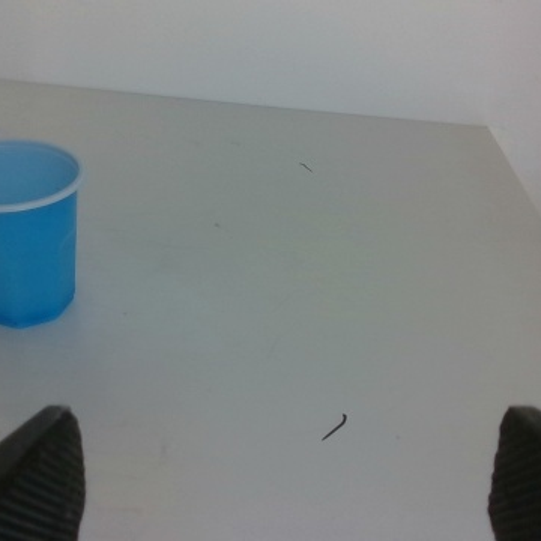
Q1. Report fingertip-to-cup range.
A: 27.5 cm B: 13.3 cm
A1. A

